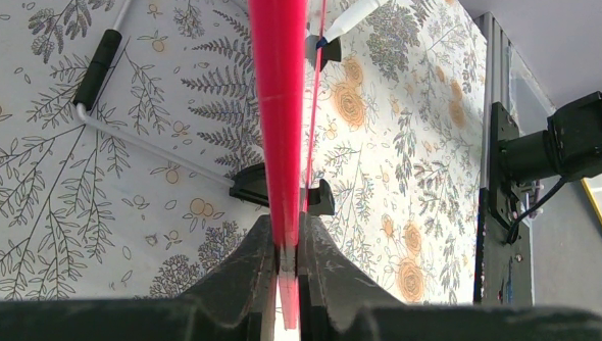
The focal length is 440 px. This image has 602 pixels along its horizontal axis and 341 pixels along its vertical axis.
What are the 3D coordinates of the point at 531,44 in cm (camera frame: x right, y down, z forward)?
(42.8, -23.5, 81.2)

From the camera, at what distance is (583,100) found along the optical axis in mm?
522

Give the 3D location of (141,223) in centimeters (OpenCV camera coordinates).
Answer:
(-8.9, 2.9, 24.4)

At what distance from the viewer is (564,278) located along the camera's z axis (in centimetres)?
66.9

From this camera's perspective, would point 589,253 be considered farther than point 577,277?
Yes

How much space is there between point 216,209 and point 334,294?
0.211 metres

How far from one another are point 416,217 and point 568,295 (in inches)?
15.31

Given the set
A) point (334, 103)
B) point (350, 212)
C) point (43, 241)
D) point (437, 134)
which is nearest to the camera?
point (43, 241)

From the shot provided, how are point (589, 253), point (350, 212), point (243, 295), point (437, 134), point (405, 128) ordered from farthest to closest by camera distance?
1. point (589, 253)
2. point (437, 134)
3. point (405, 128)
4. point (350, 212)
5. point (243, 295)

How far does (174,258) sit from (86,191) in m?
0.061

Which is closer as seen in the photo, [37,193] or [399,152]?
[37,193]

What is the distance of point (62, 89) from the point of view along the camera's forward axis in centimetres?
23.5

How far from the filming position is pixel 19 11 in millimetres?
230

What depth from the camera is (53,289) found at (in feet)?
0.677

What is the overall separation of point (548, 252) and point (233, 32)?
57.2cm

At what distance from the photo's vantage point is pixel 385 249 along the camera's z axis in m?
0.387

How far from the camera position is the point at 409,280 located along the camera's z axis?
400 millimetres

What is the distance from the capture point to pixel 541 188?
671 mm

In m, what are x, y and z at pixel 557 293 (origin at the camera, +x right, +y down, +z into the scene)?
(0.372, 0.178, 0.631)

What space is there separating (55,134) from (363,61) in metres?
0.309

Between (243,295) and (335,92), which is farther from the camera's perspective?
(335,92)

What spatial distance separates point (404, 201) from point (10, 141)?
330 millimetres

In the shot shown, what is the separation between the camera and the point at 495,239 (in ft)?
1.762
